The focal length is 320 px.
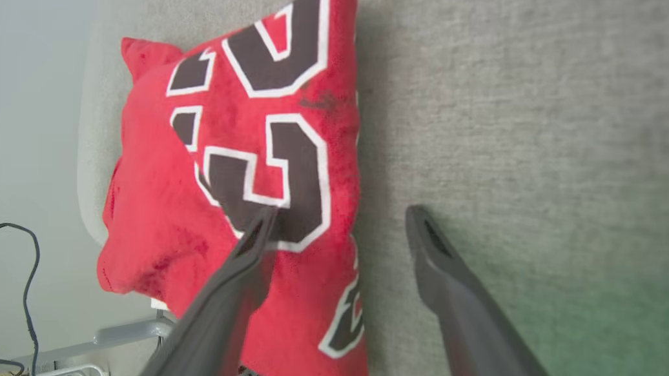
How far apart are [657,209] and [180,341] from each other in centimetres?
10.8

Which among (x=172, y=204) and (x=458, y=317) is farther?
(x=172, y=204)

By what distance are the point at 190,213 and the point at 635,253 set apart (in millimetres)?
157

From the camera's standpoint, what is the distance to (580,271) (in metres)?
0.08

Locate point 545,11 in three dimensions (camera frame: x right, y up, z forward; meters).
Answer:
(0.055, 0.046, 0.081)

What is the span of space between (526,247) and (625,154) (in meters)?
0.03

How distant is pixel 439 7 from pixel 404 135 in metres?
0.04

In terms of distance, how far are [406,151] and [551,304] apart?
0.06 m

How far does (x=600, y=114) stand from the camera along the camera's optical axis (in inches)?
2.91

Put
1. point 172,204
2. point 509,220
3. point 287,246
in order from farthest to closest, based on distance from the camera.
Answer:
point 172,204
point 287,246
point 509,220

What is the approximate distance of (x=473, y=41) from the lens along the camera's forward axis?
93 millimetres

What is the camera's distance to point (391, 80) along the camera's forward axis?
111mm

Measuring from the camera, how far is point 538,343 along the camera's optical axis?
8.5cm

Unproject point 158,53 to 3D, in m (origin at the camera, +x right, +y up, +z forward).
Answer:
(-0.105, 0.080, 0.189)

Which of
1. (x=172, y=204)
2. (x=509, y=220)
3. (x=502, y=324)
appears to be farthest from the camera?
(x=172, y=204)

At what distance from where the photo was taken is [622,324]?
2.86 inches

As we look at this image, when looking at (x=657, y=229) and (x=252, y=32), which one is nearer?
(x=657, y=229)

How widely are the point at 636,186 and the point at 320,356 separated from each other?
105 mm

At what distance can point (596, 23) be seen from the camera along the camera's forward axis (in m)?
0.07

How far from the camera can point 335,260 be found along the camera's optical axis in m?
0.10

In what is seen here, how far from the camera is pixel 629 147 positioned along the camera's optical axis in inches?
2.78

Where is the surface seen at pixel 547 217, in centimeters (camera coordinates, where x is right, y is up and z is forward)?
(5.7, -0.8, 8.2)

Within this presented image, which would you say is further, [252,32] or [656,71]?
[252,32]
